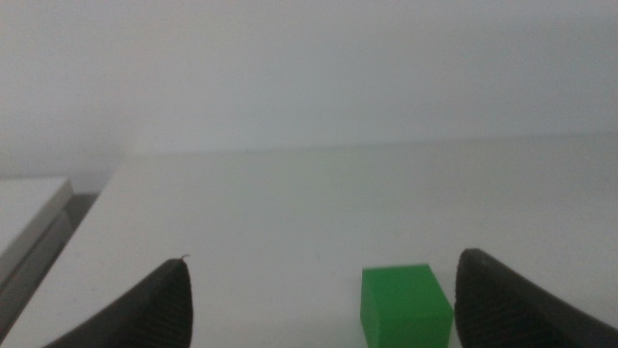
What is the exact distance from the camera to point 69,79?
1.928ft

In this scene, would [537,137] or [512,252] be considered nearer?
[512,252]

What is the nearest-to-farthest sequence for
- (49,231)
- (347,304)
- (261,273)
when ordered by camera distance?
(347,304), (261,273), (49,231)

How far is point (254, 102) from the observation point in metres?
0.621

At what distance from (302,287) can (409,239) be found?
12.7 centimetres

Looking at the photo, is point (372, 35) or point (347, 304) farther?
point (372, 35)

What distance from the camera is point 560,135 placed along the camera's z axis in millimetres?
657

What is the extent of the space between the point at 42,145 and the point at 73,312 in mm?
363

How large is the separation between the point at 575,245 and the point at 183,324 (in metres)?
0.427

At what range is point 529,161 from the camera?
0.586 metres

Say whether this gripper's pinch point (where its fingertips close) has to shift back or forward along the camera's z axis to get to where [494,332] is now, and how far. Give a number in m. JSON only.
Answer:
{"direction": "back", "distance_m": 0.022}

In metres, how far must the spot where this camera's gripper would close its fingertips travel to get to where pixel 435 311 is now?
0.181

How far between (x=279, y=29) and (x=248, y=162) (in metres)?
0.183

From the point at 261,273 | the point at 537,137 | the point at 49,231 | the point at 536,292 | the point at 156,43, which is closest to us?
the point at 536,292

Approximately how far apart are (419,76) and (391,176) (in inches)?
6.47

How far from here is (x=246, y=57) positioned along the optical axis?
590 mm

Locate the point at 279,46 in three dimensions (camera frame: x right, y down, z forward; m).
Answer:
(-0.046, -0.174, 0.588)

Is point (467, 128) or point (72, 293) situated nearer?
point (72, 293)

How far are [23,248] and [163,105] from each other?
24.9cm

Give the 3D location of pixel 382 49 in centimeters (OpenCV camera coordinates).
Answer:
(9.5, -17.4, 60.4)

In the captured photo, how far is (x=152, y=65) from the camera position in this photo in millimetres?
586

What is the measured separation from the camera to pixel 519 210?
0.484m

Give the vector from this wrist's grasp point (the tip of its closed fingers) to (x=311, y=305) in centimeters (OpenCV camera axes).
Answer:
(-0.6, 7.9, 24.4)

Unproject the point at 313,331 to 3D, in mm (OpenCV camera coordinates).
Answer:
(0, 120, 338)

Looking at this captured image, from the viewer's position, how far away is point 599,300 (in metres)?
0.359

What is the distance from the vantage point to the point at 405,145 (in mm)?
646

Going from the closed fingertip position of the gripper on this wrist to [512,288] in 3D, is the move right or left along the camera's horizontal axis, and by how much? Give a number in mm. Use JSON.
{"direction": "right", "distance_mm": 38}
